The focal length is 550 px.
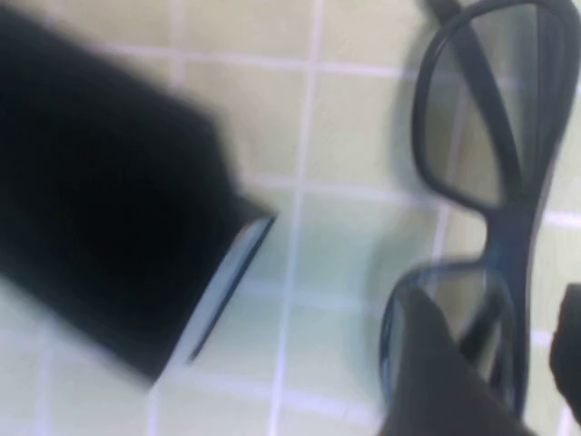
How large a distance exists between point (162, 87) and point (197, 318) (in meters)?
0.083

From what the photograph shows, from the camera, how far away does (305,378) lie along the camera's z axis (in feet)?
0.667

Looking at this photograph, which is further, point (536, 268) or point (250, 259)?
point (250, 259)

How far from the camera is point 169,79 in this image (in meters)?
0.196

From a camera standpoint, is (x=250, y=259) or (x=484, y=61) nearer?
(x=484, y=61)

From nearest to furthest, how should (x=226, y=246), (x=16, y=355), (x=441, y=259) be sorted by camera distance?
(x=226, y=246), (x=441, y=259), (x=16, y=355)

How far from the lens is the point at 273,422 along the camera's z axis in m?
0.209

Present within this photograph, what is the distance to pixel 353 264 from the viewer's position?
0.631ft

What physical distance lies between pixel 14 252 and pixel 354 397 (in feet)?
0.414

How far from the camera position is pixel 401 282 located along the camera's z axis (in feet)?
0.621

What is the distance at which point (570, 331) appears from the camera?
0.113 meters

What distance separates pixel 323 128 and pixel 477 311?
0.080 m

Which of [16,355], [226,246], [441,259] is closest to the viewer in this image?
[226,246]

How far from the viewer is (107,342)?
6.95 inches

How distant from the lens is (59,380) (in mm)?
226

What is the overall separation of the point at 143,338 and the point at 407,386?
0.388 ft

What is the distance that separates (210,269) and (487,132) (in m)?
0.097

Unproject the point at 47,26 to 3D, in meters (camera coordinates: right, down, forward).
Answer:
(-0.088, -0.074, 0.203)

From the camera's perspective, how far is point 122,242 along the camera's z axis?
0.559 ft

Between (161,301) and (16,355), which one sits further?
(16,355)

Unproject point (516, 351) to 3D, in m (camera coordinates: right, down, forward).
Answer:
(0.071, 0.038, 0.173)

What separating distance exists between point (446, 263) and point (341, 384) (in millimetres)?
58

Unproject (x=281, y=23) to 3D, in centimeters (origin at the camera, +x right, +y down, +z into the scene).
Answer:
(-0.2, -6.9, 18.4)
